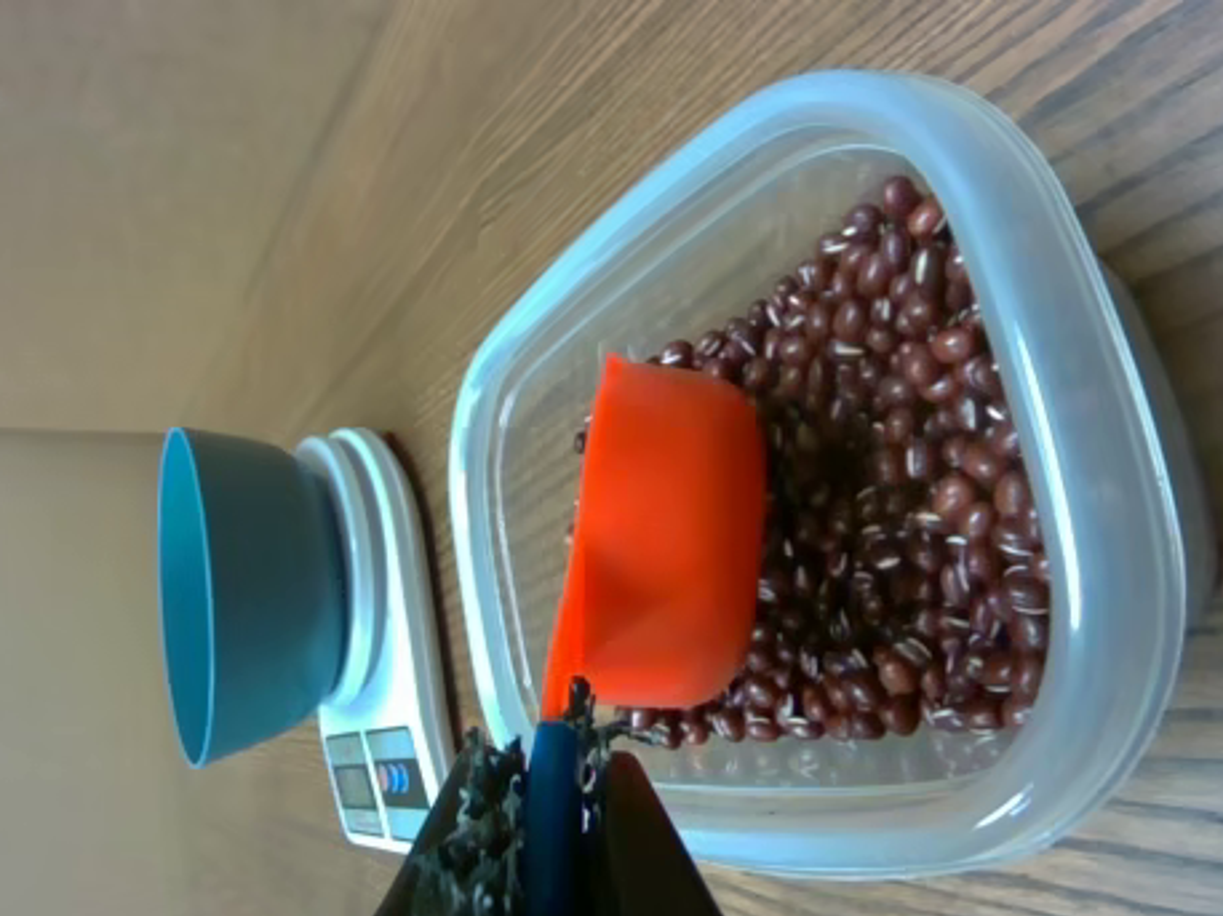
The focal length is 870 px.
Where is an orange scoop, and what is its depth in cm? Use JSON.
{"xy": [658, 591], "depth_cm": 13.4}
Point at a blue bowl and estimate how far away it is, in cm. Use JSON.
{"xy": [249, 538], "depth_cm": 37.2}
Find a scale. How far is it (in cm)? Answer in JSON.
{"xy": [385, 706], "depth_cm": 41.9}
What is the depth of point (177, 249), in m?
0.684
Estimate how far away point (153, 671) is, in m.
1.109
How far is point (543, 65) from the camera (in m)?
0.329
